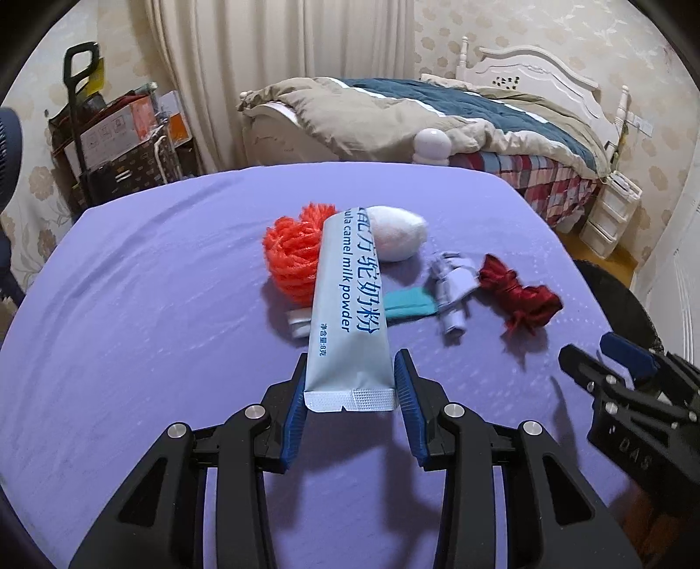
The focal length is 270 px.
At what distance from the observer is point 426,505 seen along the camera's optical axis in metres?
0.095

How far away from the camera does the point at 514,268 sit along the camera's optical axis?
0.661 feet

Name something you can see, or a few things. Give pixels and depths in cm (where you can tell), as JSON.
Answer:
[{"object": "orange net ball", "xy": [292, 254]}, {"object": "lilac crumpled paper", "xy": [453, 290], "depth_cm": 16.1}, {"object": "white wad", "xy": [398, 238], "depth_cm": 18.3}, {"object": "pale blue milk powder sachet", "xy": [347, 301], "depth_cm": 10.8}]

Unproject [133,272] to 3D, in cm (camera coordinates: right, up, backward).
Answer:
(-21.9, 2.1, -20.1)

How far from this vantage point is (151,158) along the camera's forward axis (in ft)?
2.271

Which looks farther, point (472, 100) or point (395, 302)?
point (472, 100)

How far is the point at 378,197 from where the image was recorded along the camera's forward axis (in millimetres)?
274

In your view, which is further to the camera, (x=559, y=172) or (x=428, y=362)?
(x=559, y=172)

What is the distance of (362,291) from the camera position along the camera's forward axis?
0.111m

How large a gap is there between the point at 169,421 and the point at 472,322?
20.2 cm

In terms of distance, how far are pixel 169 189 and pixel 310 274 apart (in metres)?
0.342

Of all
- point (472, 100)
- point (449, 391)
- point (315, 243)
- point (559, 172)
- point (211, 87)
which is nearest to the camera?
point (449, 391)

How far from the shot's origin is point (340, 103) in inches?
21.31

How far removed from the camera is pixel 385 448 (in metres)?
0.117

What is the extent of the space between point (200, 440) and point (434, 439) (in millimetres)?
71

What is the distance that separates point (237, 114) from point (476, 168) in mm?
1647

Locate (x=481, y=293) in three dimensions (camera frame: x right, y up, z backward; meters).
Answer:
(0.095, 0.001, -0.184)

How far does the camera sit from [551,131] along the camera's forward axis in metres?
0.644
